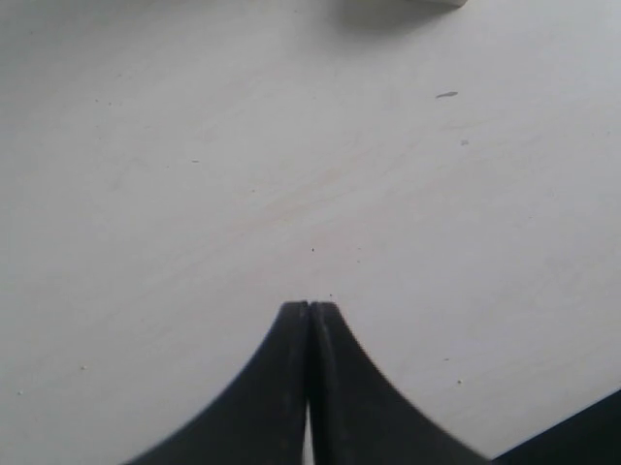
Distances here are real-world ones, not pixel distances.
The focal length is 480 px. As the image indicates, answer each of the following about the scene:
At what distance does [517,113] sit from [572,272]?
106 mm

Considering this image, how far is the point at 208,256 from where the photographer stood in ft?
0.978

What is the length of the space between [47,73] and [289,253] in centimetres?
18.6

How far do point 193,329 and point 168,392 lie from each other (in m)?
0.041

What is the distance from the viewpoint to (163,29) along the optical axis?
30.0 centimetres

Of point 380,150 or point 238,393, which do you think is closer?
point 238,393

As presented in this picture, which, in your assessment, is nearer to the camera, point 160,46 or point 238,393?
point 238,393

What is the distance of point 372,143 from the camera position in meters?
0.302

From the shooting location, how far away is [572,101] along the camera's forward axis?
306 mm

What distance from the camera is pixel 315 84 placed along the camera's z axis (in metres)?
0.302

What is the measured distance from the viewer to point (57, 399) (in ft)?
0.964

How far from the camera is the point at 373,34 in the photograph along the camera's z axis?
0.996 ft

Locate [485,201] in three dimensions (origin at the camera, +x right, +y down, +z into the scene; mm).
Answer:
(112, -6, 304)

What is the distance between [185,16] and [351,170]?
5.55 inches

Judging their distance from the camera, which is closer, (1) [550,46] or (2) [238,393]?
(2) [238,393]

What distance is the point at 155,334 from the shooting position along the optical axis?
296mm

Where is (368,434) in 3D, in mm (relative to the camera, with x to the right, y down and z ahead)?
(8, 30, 65)

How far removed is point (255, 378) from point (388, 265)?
0.228 metres

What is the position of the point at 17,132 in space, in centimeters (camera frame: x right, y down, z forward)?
(-17.8, -4.8, 29.6)

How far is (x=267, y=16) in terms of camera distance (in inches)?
11.89

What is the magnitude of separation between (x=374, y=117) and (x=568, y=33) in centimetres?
13.5
